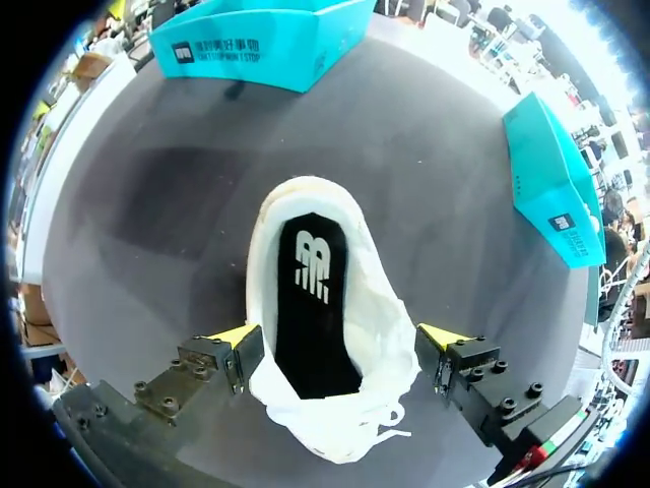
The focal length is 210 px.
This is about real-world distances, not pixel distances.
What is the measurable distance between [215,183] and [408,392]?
1.152 ft

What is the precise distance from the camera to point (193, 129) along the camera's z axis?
0.729 ft

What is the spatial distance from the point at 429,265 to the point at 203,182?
0.972ft

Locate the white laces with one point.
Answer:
(382, 437)

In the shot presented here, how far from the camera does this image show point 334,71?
0.28 metres

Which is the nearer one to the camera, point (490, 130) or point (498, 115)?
point (490, 130)

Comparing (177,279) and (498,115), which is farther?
(498,115)

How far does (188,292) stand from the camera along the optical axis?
7.64 inches

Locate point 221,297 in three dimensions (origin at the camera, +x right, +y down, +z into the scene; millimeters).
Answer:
(-126, 51, 201)

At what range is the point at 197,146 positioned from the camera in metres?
0.22

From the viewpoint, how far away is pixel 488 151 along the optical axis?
306 mm

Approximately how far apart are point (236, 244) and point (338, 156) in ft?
0.53

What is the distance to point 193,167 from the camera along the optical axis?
0.707ft

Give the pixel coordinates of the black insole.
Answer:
[310, 296]

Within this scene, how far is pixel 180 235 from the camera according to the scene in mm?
201

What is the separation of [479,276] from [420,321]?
117 millimetres

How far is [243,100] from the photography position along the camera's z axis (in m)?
0.24

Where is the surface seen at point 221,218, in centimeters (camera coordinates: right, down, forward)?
(-13.3, -3.6, 21.3)

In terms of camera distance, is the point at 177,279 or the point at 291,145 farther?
the point at 291,145
